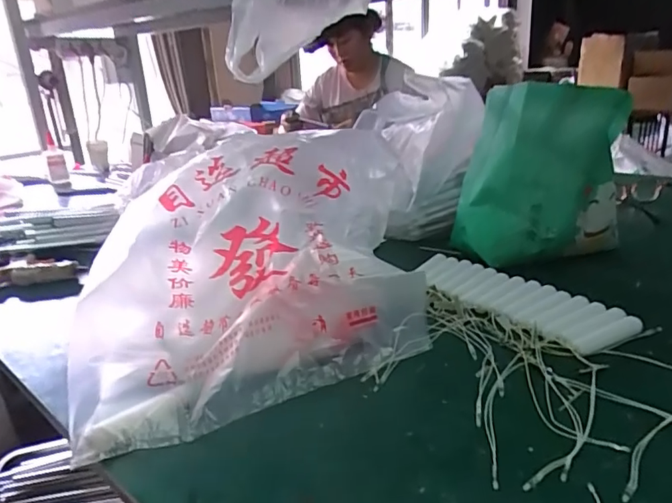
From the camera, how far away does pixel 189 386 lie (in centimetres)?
45.4

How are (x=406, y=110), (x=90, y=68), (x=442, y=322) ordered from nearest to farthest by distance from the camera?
(x=442, y=322), (x=406, y=110), (x=90, y=68)

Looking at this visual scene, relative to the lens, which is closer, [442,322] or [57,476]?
[442,322]

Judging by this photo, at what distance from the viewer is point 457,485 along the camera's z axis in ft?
1.181

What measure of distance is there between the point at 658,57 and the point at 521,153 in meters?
1.227

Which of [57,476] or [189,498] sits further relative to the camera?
[57,476]

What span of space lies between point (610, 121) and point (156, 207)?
525mm

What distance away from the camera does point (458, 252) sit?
0.749m

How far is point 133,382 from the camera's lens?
0.446 meters

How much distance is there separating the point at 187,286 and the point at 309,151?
0.201 m

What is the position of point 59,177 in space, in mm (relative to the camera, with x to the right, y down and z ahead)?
(-804, -216, 1488)

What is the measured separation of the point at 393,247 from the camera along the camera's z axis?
82.5 cm

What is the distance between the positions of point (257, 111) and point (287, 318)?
1.901 meters

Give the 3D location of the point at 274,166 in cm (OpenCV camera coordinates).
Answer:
(-6.6, -9.1, 54.7)

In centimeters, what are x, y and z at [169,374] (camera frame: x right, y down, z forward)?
(-14.6, 10.9, 44.9)

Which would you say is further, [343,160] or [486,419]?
[343,160]

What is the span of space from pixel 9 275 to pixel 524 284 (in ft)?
2.385

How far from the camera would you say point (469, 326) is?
54.9 centimetres

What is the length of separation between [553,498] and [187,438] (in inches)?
11.00

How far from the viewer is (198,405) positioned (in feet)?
1.445

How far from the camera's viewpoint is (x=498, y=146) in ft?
2.256

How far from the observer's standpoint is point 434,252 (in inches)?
29.00

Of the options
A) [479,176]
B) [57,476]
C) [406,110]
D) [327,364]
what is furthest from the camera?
[57,476]
